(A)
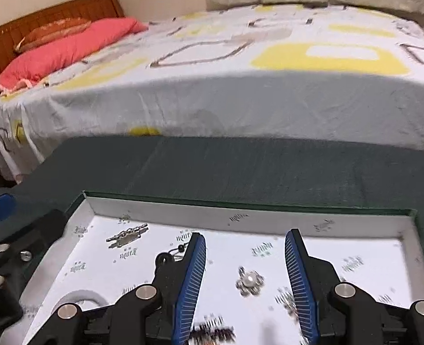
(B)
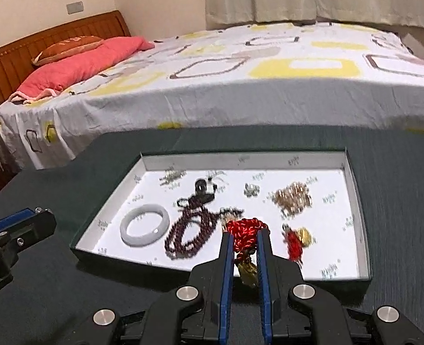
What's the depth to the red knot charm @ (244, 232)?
Approx. 12.6 cm.

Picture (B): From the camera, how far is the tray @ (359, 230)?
Approx. 24.8 cm.

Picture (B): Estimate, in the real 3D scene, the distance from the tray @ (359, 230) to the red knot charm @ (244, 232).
Approx. 18.6 cm.

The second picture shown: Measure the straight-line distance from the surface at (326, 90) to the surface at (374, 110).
Approx. 10.7 cm.

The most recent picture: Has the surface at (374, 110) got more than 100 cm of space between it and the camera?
No.

